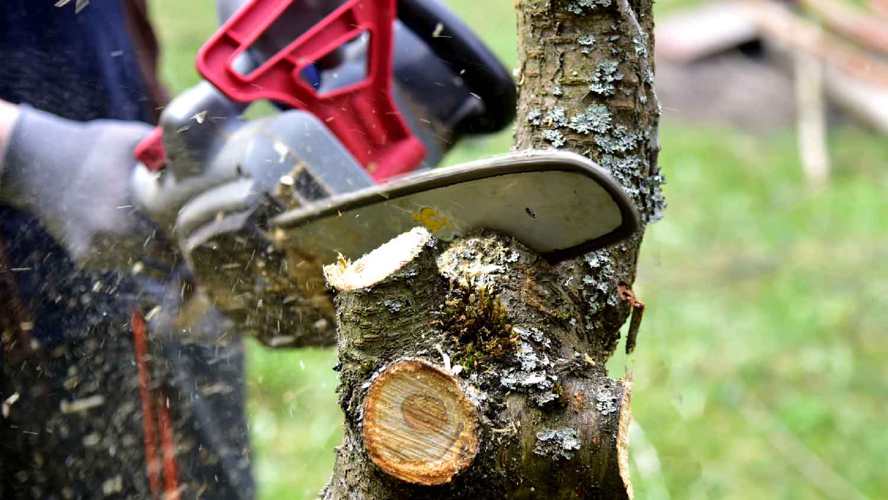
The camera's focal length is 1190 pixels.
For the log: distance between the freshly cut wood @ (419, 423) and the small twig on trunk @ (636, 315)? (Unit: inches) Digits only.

9.5

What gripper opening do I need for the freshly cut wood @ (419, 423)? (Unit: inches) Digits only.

3.6

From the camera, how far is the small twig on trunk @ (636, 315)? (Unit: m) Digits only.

0.987

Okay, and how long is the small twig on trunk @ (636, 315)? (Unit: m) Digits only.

0.057

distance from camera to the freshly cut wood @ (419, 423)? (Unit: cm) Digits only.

83.7

